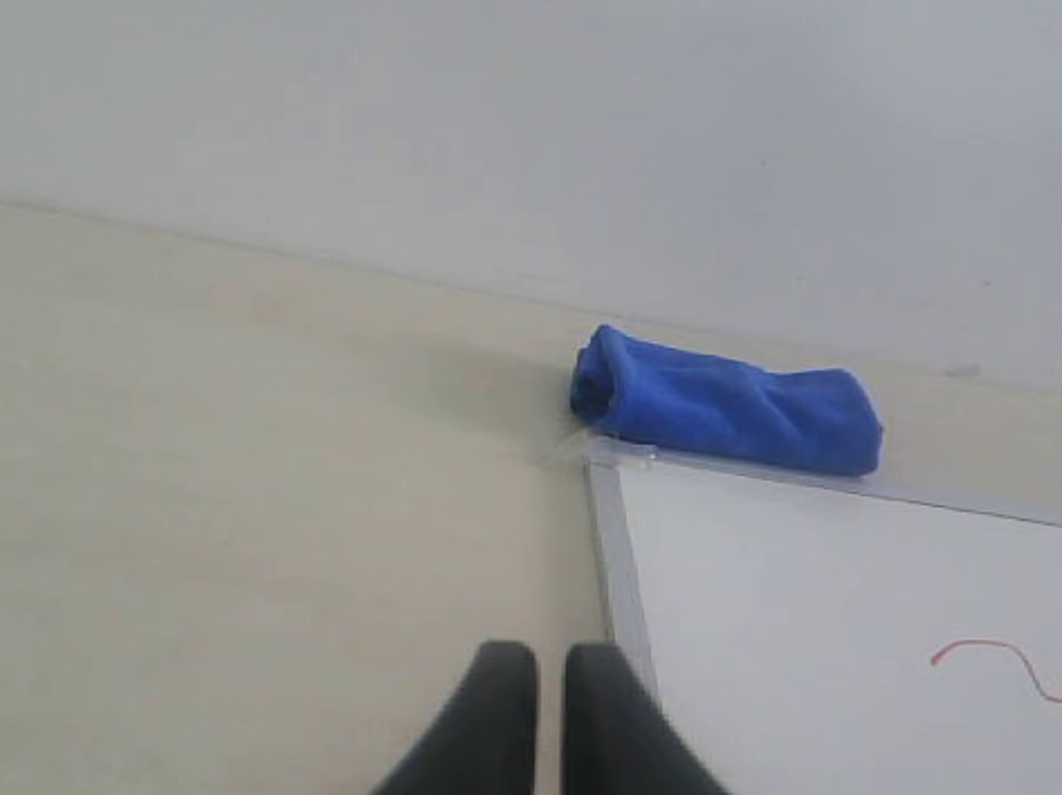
The real-world length of the cloth comes to approximately 157 mm.
The camera is separated from the cloth by 563 mm.
